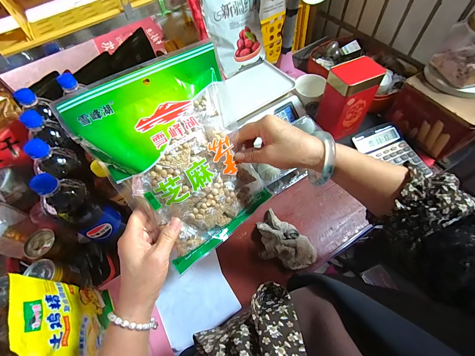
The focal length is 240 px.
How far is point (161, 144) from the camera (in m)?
0.29
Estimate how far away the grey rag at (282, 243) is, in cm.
48.5
